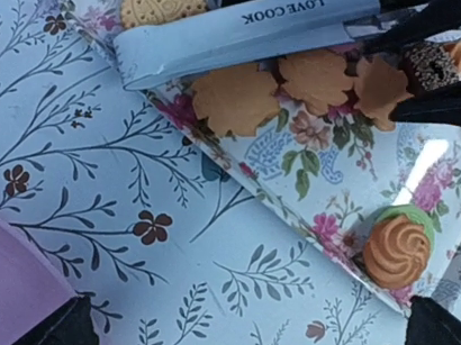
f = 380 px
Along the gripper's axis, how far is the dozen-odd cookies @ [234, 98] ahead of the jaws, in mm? 116mm
